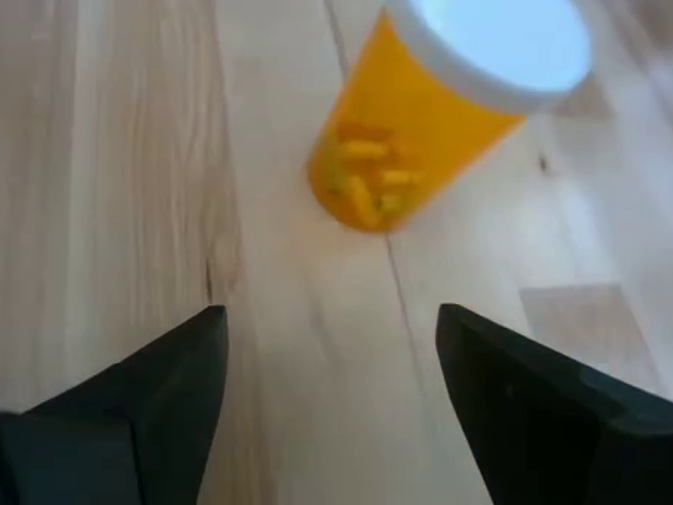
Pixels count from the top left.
* **the white cap up/down offset (gripper frame):** up: 64mm
* **the white cap left/right of gripper:** right
* **camera range to the white cap:** 91mm
